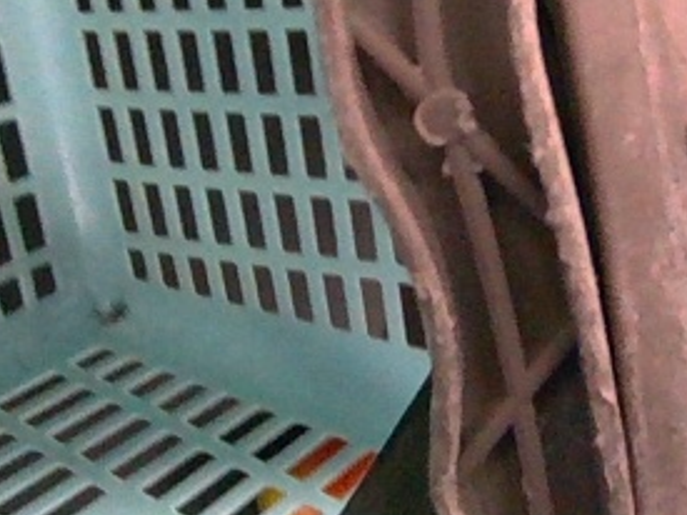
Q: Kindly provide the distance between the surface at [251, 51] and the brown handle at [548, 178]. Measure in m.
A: Around 0.259 metres.
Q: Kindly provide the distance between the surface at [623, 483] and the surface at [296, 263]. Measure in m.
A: Around 0.270 metres.
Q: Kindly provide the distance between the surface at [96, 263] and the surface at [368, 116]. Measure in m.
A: Around 0.331 metres.
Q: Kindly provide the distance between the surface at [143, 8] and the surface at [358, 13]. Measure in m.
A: Around 0.284 metres.
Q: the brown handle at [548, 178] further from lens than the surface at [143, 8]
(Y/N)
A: N.
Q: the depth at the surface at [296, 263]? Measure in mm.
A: 339 millimetres from the camera.
